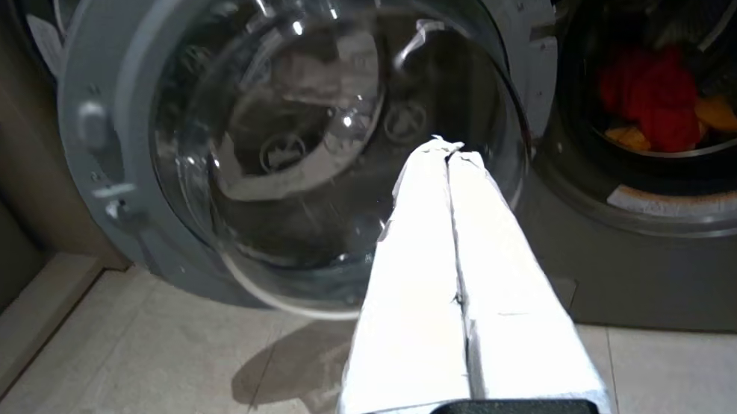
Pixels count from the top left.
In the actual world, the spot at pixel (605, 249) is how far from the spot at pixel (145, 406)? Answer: 35.3 in
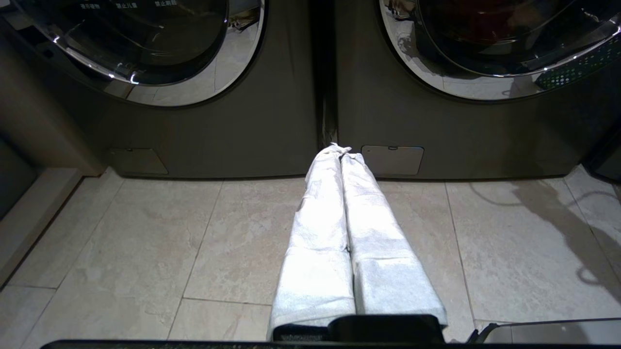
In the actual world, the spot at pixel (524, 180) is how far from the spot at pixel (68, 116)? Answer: 49.7 in
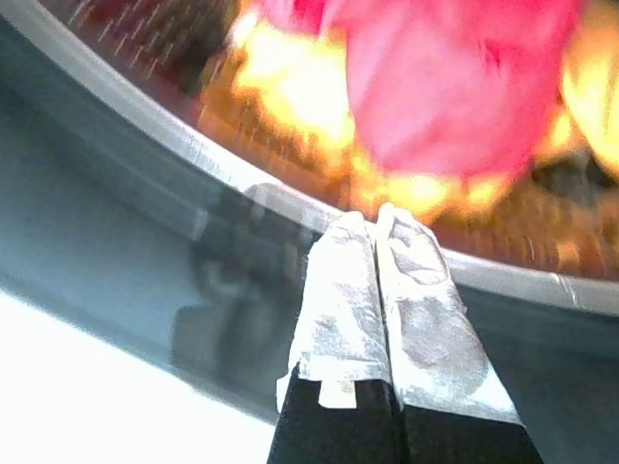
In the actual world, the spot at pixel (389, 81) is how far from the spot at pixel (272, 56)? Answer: 2.9 in
